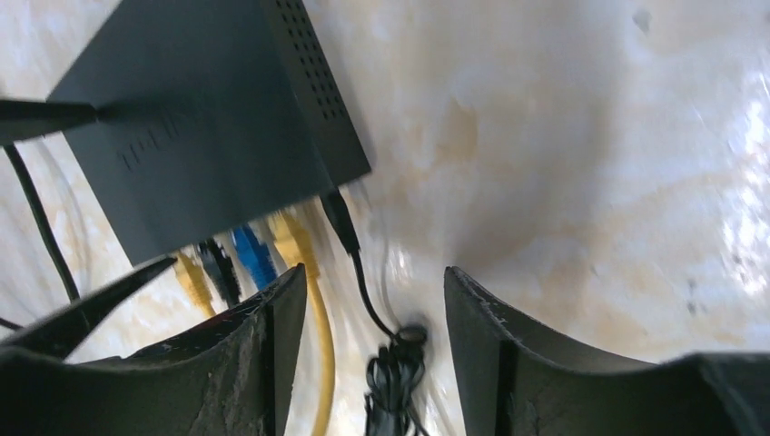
Query: What's the fingertip-to-target distance if the target is the yellow plug at (x=191, y=277)?
A. 0.12 metres
B. 0.07 metres
Result: A
